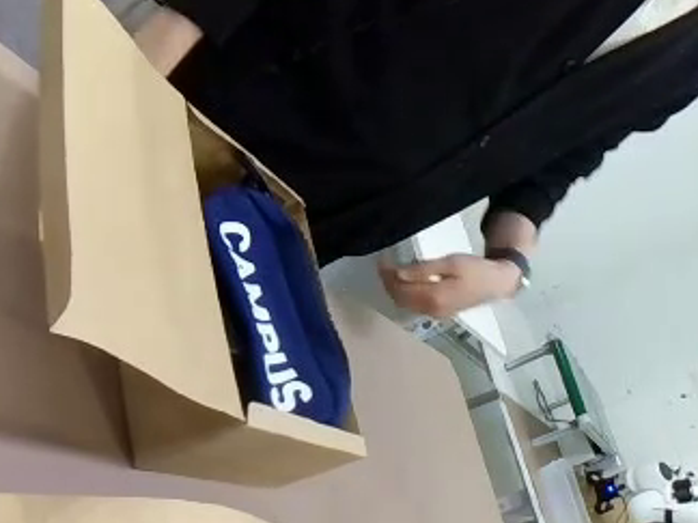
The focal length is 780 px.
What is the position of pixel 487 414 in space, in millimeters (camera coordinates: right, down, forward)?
(421, 467, 2331)

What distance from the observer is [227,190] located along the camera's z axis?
0.594m

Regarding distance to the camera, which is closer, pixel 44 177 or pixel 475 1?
pixel 44 177

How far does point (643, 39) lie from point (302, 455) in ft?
1.831

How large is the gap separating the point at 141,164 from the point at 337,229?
0.492 meters

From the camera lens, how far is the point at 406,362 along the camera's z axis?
107.6 centimetres

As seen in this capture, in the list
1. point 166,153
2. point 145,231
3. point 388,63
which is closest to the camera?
point 145,231

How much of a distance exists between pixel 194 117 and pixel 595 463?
2.463 meters

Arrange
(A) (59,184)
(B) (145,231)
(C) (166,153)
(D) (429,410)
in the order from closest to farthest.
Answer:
(A) (59,184) → (B) (145,231) → (C) (166,153) → (D) (429,410)

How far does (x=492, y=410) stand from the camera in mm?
2331

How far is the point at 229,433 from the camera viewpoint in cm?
46.1

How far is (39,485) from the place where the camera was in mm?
392

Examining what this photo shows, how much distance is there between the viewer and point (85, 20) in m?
0.383

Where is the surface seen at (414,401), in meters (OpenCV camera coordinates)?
(0.087, 0.189, 1.045)

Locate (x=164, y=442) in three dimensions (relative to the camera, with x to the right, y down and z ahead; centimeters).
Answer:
(-11.7, 11.0, 47.1)

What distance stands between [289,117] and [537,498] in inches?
62.68

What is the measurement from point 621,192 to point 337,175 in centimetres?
294.2

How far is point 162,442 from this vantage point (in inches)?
18.55

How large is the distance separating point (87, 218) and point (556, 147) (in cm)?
64.7

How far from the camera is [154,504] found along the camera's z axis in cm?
35.8

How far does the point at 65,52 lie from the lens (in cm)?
33.5

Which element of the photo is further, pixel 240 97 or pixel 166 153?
pixel 240 97
